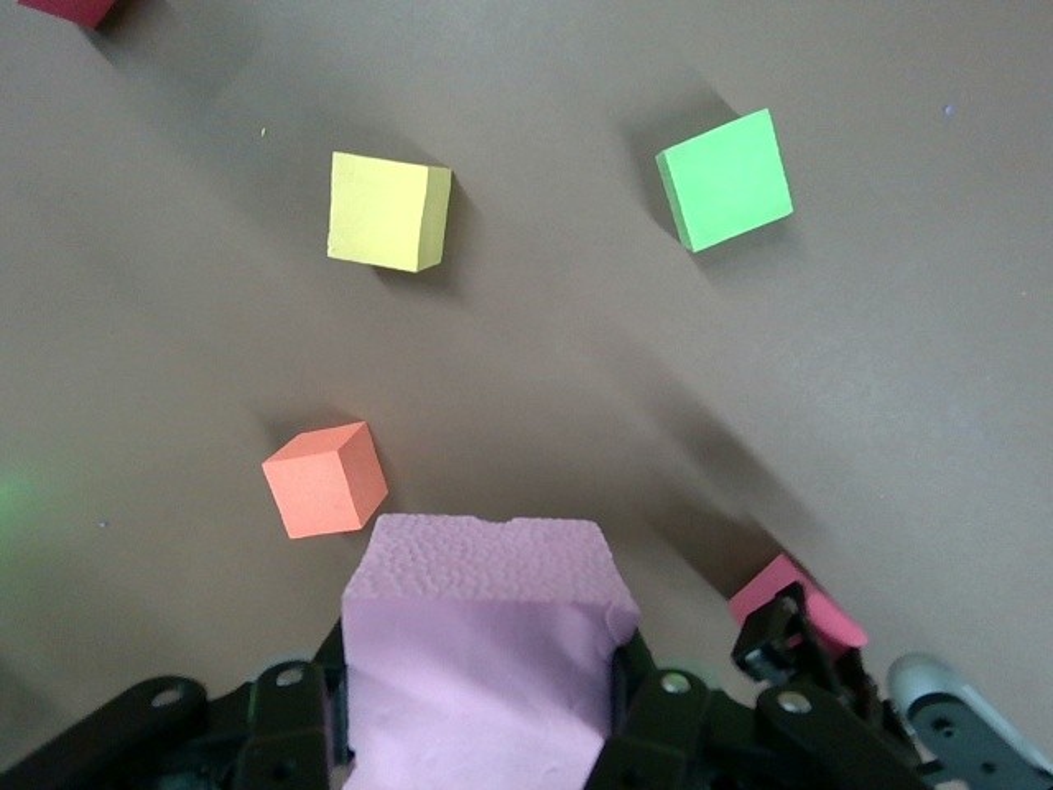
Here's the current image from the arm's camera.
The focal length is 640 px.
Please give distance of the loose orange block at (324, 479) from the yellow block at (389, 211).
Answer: 19.1 cm
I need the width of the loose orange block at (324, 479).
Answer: 8.0 cm
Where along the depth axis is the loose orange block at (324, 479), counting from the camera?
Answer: 45.0 cm
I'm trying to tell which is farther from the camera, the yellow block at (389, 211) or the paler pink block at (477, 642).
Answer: the yellow block
